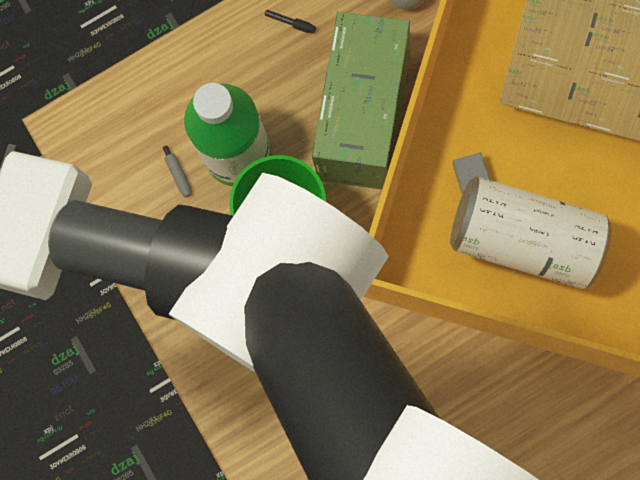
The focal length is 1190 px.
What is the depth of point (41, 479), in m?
1.856
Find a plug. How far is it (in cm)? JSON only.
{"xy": [293, 22], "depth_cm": 110.5}
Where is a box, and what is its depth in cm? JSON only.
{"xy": [362, 100], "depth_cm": 101.2}
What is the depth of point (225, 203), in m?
1.079
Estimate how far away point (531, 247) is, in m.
0.975
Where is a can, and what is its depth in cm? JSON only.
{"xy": [531, 233], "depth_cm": 97.2}
